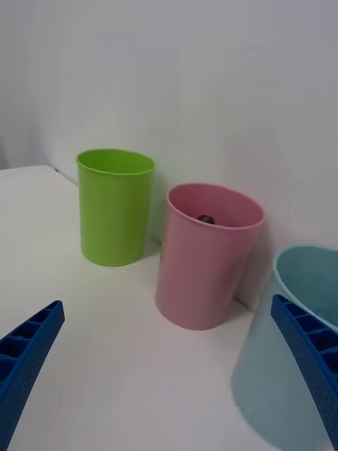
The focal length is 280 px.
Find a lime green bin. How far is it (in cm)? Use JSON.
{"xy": [114, 196], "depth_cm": 52.6}
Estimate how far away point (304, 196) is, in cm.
43.3
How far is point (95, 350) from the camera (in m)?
0.43
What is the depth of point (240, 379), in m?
0.38
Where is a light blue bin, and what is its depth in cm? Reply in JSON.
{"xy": [267, 385], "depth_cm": 32.8}
